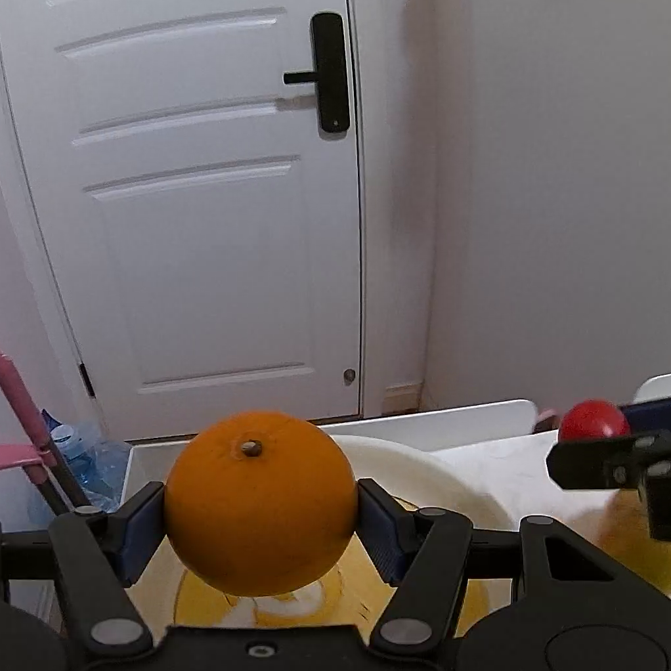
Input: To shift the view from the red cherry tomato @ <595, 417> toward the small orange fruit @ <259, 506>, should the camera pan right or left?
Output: left
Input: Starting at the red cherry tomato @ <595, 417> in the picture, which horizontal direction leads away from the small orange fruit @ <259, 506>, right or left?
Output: right
